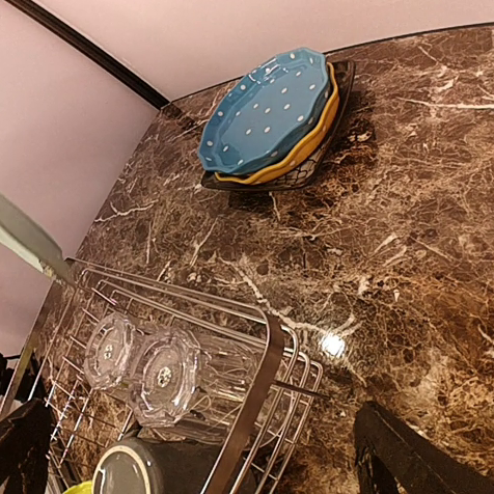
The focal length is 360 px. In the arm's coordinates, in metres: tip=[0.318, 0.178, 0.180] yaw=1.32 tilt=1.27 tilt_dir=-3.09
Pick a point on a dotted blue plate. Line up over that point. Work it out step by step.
Dotted blue plate: at (275, 105)
Spot straight below the gripper: (385, 444)
Offset right in the picture ≈ 0.002 m
Offset up in the picture ≈ 0.360 m
Picture right, in the arm's axes = (cos(yaw), sin(yaw)) = (cos(1.32), sin(1.32)) = (0.248, 0.969)
Picture up, in the arm's axes = (-sin(yaw), cos(yaw)) = (-0.969, 0.248)
Move = offset right × picture right + offset up × picture up = 0.002 × (0.248, 0.969) + 0.360 × (-0.969, 0.248) = (-0.348, 0.091) m
Target = tip + move = (0.318, 0.178) + (-0.348, 0.091) = (-0.030, 0.269) m
Distance to move = √((-0.348)² + 0.091²) = 0.360 m
Already lined up (within 0.02 m)? 0.360 ≥ 0.02, so no
